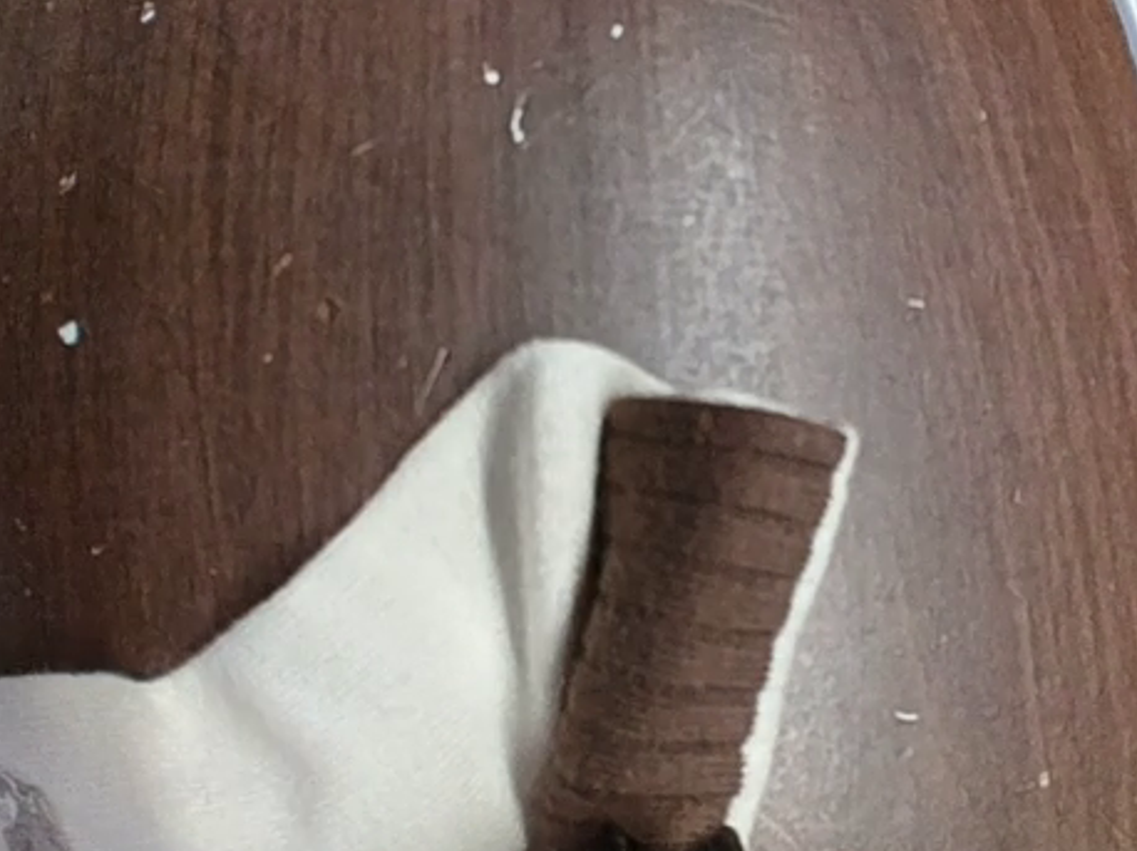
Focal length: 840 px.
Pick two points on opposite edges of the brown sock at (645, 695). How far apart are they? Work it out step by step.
Real span ≈ 2.3 cm
Edges: (567, 681), (754, 716)
Apparent span = √((754 - 567)² + (716 - 681)²) = 190 px
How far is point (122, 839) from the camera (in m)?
0.080
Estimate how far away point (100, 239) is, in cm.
9.5
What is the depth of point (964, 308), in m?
0.130
